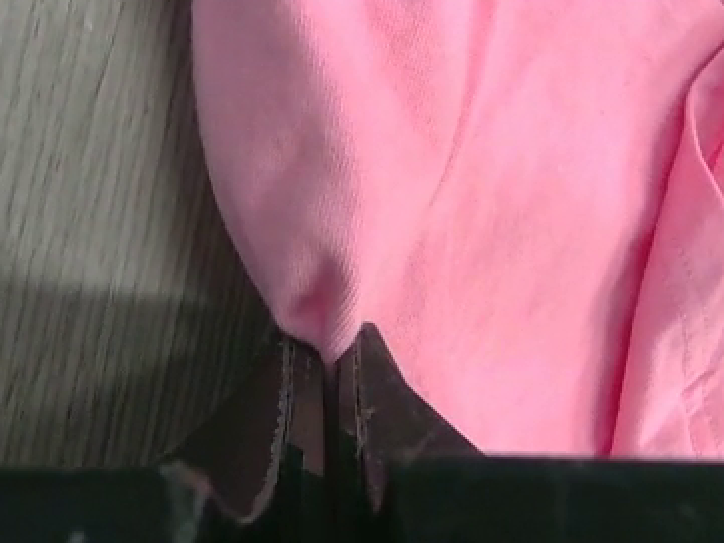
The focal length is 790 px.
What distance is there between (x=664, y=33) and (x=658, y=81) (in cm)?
1.2

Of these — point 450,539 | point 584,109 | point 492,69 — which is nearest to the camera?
point 450,539

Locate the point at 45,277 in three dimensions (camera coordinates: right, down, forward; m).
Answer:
(-0.050, 0.001, 0.123)

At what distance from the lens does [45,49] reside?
4.69 inches

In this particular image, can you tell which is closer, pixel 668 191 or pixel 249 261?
pixel 249 261

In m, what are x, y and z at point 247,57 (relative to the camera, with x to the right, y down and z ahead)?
(-0.018, -0.035, 0.125)

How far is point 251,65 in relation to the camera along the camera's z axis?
4.91 inches

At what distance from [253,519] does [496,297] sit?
0.137m

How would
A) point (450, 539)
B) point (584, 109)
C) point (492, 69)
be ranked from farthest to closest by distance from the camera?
point (584, 109) > point (492, 69) > point (450, 539)

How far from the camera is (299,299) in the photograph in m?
0.127

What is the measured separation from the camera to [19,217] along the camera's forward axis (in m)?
0.120

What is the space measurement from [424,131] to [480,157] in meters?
0.030

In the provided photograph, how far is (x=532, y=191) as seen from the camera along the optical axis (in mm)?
178

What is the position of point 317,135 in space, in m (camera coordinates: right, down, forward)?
(-0.007, -0.022, 0.123)

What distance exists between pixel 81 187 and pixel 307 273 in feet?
0.129

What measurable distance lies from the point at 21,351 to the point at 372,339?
0.180 feet

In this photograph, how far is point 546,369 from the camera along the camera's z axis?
19.1 cm

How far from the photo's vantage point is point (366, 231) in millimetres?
126

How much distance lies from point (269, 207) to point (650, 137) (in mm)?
123

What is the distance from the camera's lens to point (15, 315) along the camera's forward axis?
12.1 cm

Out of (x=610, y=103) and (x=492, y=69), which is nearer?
(x=492, y=69)

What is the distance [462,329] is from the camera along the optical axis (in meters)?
0.170

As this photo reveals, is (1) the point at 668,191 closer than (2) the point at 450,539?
No
